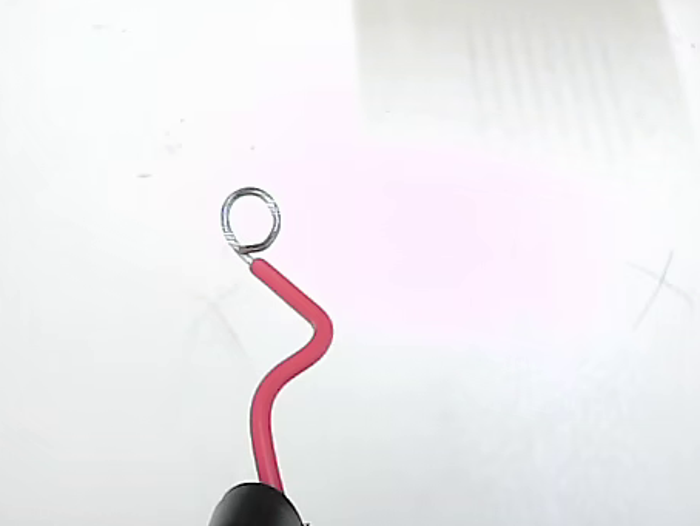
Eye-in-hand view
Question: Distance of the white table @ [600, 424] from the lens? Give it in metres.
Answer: 0.236 m.

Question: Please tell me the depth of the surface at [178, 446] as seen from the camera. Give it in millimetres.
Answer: 238 mm.

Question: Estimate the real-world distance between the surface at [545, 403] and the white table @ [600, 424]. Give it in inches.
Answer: 0.5 in.

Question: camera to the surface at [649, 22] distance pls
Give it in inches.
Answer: 11.3 in.

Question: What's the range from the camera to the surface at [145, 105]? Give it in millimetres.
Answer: 281 mm.

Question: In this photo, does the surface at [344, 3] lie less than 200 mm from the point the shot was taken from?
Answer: Nope.

